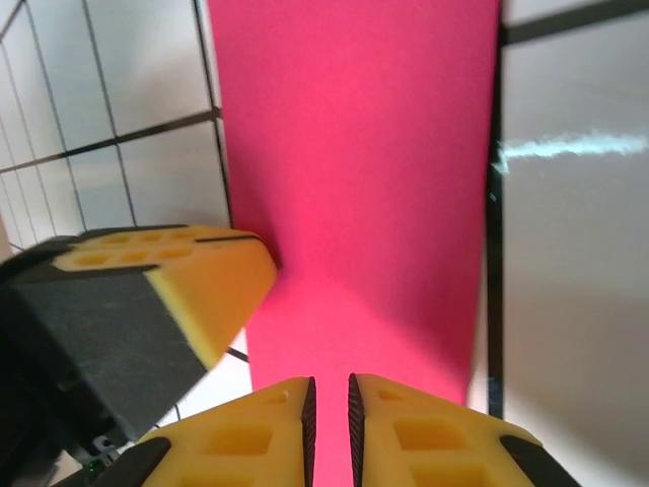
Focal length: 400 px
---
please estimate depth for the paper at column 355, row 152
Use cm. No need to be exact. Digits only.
10

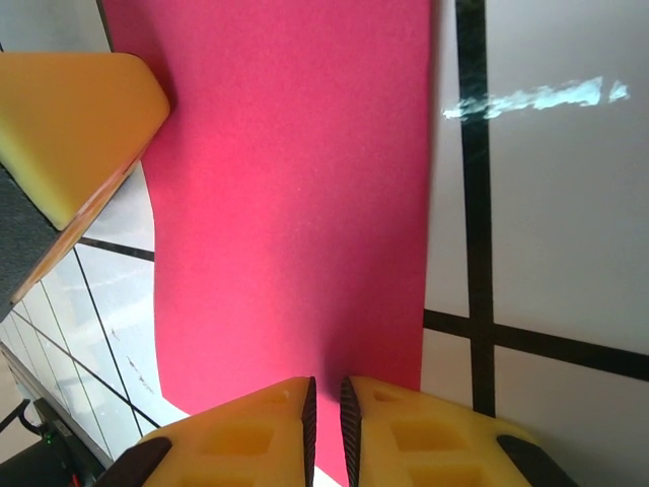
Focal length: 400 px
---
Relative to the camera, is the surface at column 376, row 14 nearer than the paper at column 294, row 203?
Yes

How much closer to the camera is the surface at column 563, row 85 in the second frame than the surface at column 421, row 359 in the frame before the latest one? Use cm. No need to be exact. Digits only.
6

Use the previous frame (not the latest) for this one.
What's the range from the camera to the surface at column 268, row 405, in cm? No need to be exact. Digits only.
7

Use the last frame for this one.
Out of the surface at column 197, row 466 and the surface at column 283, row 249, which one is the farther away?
surface at column 283, row 249

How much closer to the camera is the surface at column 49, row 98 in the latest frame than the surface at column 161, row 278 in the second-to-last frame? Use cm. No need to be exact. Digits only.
3

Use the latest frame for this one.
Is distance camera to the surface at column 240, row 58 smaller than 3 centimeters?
No

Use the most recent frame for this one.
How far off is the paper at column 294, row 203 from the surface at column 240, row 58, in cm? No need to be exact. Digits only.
3

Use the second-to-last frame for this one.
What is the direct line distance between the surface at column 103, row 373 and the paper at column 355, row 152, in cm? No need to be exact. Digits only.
9

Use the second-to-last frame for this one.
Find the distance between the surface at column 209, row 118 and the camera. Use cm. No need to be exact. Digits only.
15

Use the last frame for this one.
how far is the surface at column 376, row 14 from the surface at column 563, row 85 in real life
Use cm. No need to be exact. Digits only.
3

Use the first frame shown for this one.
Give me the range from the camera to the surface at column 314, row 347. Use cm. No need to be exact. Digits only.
14

